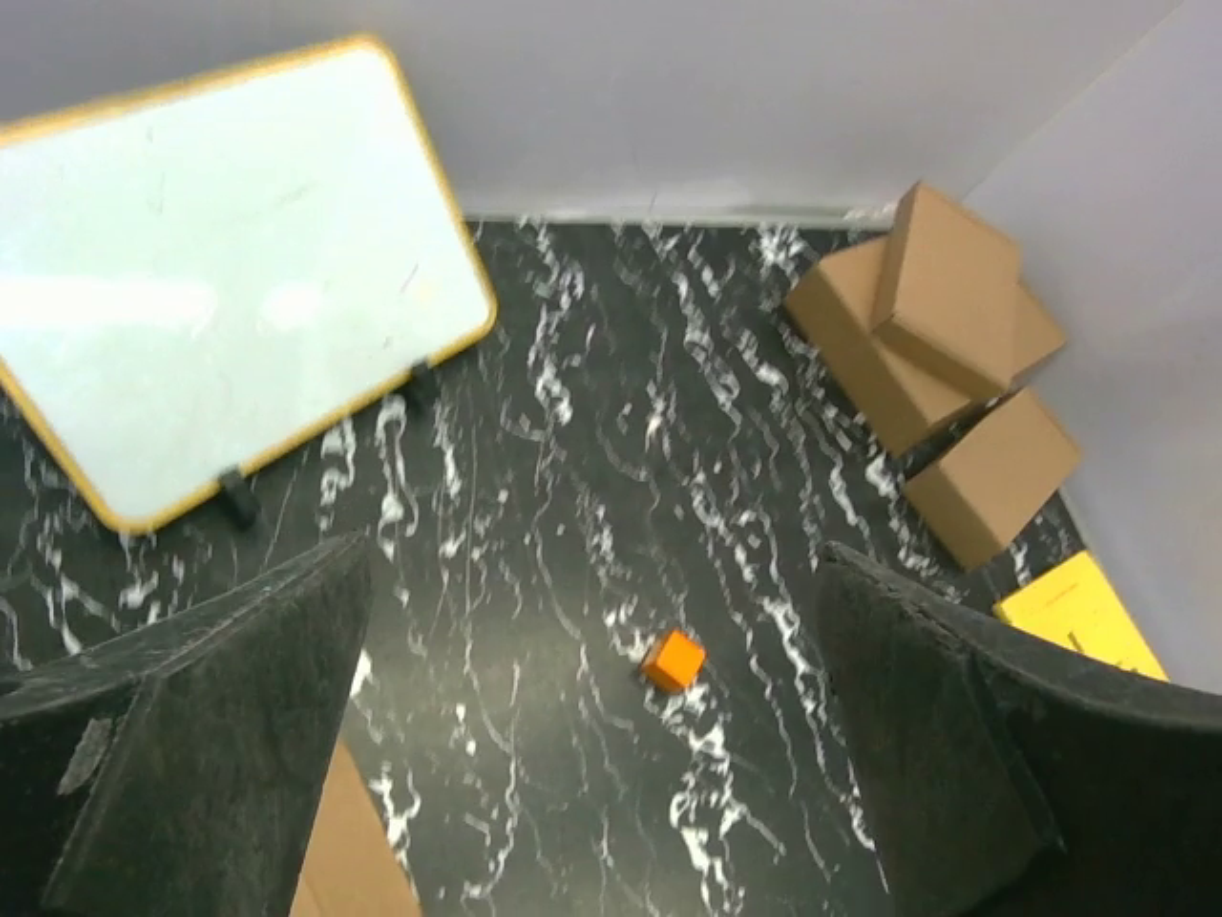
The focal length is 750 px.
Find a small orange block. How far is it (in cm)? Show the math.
Pixel: (673, 663)
Edges: (658, 684), (691, 639)
Span in pixels = √((691 - 658)² + (684 - 639)²) = 56 px
Actual span ≈ 3.8 cm
Depth = focal length · actual span / span in pixels = 750 · 3.8 / 56 = 50.9 cm
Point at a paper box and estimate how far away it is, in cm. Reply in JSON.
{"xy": [905, 402], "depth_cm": 67.1}
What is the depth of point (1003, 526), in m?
0.650
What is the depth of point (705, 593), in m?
0.577
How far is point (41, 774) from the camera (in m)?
0.062
